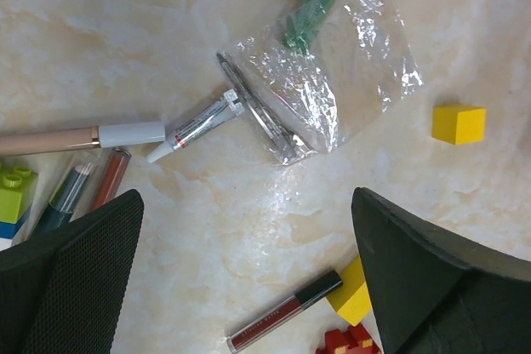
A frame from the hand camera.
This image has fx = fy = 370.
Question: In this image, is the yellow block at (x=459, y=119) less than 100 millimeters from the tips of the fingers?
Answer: No.

